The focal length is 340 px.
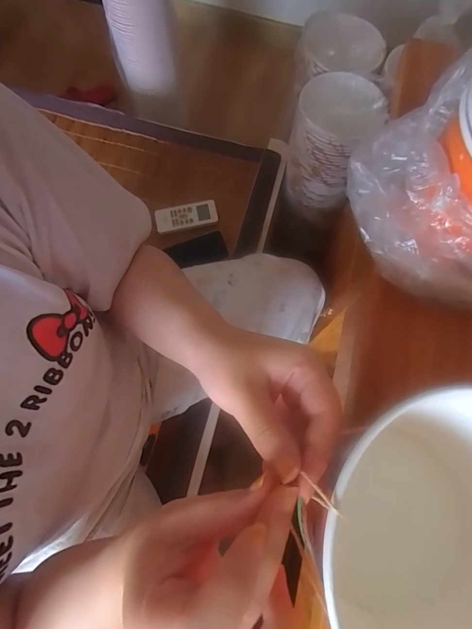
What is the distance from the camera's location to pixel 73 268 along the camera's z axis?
294mm

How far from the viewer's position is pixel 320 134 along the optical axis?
0.642 m

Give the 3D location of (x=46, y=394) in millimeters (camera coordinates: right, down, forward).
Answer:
(-156, 66, 283)

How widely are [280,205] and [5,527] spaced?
33.66 inches

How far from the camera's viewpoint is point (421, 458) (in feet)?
0.912

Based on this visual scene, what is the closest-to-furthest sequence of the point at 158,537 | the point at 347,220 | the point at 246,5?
the point at 158,537
the point at 347,220
the point at 246,5

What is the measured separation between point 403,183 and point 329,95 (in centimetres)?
48.8

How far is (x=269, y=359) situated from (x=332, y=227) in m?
0.742

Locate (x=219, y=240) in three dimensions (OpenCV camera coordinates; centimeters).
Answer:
(-3.5, -15.5, 72.1)

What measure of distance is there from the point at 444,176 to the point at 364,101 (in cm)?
51.1

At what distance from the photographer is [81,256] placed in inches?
11.54

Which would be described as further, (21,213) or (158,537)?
(21,213)

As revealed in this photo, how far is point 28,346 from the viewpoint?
25.8 centimetres

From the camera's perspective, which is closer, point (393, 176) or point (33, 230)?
point (33, 230)

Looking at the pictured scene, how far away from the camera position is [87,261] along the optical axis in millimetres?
303

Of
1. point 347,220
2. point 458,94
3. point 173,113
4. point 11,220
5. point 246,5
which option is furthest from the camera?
point 246,5

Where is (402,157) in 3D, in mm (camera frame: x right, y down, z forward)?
(148, -140, 305)

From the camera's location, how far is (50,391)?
0.286m

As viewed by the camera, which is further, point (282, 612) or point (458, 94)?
point (458, 94)

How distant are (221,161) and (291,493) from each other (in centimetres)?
77.0

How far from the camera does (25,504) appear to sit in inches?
10.67

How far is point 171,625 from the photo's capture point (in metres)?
0.128

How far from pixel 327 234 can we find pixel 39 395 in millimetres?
795
